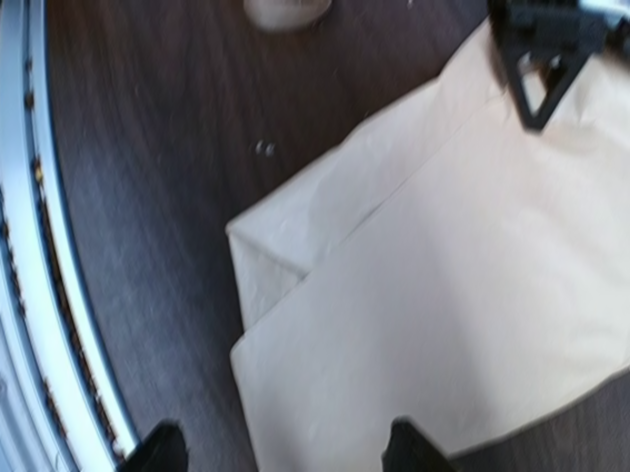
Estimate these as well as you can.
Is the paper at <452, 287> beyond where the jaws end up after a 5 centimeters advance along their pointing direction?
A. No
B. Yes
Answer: B
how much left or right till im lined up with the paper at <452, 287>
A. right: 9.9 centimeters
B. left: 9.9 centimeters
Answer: A
